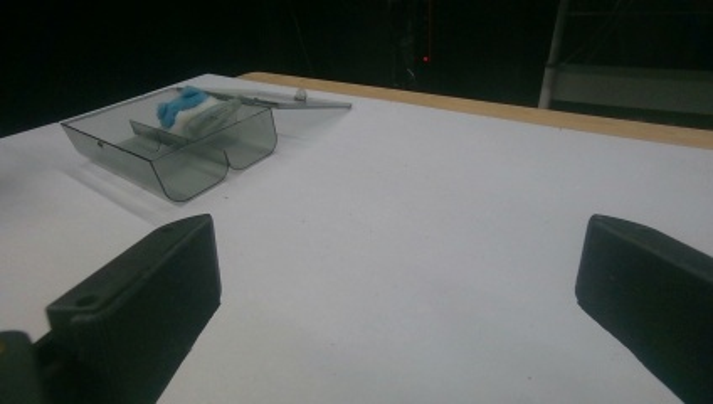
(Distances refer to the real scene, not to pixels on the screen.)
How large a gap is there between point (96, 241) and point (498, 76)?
1.842 meters

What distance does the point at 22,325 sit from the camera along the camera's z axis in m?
0.208

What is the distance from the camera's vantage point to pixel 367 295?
0.206 m

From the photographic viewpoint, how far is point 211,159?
31.4cm

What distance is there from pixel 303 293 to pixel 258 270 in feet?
0.126

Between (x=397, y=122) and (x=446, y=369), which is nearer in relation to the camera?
(x=446, y=369)

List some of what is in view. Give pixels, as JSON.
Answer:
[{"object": "smoked compartment box", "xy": [172, 142]}]

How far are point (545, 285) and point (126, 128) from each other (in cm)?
44.9

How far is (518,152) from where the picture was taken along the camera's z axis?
332mm

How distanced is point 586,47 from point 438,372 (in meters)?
1.755

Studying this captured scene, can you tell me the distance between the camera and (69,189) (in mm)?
345

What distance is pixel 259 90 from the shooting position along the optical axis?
1.887ft

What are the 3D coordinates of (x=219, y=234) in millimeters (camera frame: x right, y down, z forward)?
(-100, 24, 266)

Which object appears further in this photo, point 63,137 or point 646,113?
point 646,113

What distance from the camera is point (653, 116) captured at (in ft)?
4.659

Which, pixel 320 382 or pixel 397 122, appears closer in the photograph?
pixel 320 382

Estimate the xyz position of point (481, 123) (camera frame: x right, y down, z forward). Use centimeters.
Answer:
(13.5, -8.4, 39.2)

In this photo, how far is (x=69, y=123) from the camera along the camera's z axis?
0.374 m
